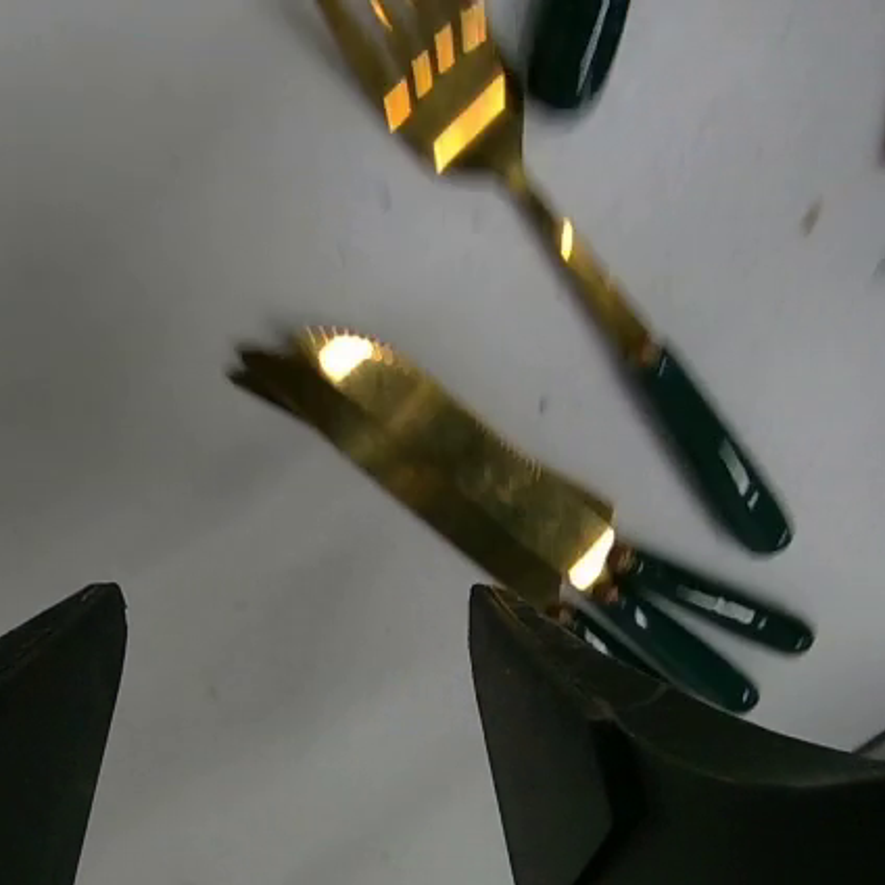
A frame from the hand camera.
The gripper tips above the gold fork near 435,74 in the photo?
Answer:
No.
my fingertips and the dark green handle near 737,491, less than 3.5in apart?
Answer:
No.
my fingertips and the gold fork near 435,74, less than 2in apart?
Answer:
No.
